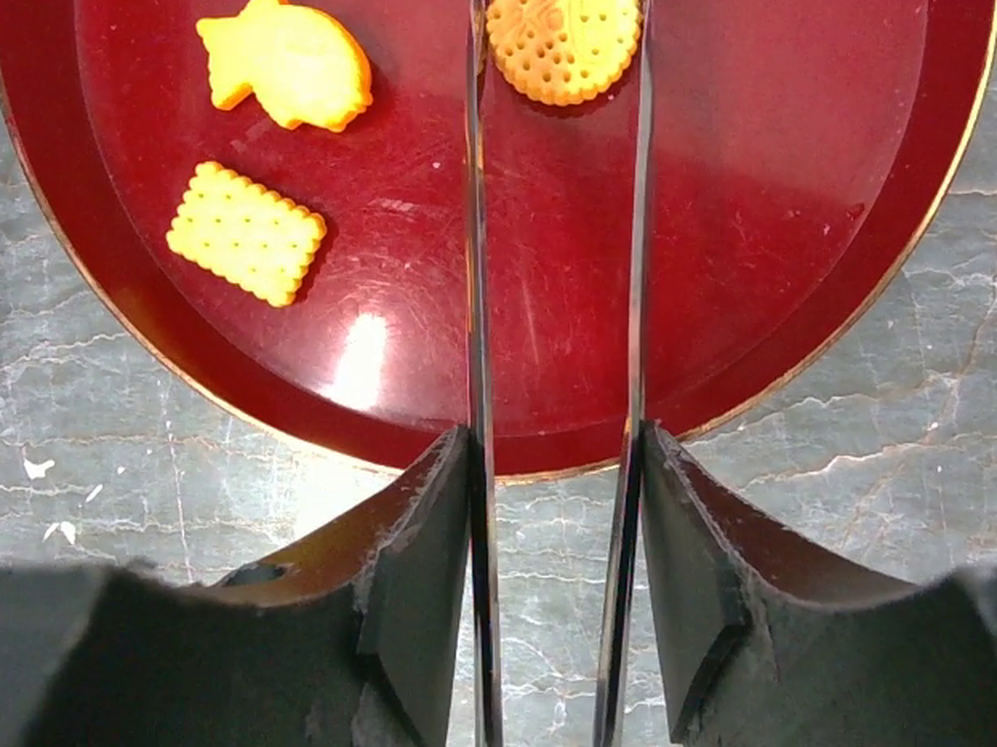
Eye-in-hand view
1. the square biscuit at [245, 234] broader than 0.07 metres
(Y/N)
N
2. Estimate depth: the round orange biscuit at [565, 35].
approx. 0.209 metres
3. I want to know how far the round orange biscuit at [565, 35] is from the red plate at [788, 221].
approx. 0.091 metres
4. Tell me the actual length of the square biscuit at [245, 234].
approx. 0.047 metres
